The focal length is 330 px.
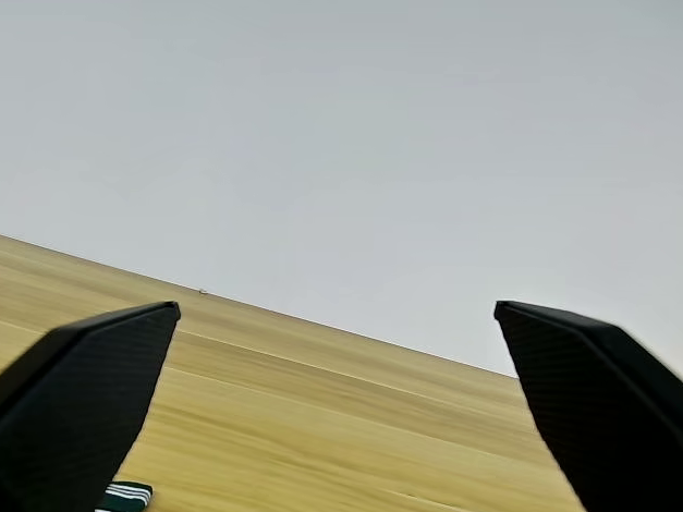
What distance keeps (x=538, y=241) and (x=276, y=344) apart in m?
0.506

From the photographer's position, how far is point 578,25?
556mm

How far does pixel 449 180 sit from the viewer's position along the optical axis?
2.001 feet

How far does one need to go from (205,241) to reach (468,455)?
22.84 inches

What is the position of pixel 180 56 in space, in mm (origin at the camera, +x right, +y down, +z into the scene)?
(-288, -356, 614)

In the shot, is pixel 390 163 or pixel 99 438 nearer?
pixel 99 438

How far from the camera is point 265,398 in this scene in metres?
0.390

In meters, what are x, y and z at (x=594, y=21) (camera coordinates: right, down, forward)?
(0.407, -0.378, 0.553)

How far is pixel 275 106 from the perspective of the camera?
24.17 inches

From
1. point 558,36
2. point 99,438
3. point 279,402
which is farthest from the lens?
point 558,36

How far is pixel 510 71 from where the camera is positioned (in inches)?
22.60

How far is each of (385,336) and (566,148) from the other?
1.528 feet

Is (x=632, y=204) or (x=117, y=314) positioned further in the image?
(x=632, y=204)

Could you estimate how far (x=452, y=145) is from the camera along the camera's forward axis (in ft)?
1.967

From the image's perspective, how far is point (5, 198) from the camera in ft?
2.241

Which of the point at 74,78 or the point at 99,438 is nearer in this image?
the point at 99,438

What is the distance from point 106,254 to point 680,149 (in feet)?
3.568

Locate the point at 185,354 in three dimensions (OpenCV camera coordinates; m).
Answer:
(-0.212, 0.135, 0.442)

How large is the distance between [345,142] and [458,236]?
271 mm

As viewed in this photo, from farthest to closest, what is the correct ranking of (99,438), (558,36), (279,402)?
1. (558,36)
2. (279,402)
3. (99,438)

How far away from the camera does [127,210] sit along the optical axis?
0.669 meters

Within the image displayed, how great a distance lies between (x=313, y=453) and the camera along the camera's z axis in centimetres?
31.8

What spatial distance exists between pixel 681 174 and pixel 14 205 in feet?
4.174
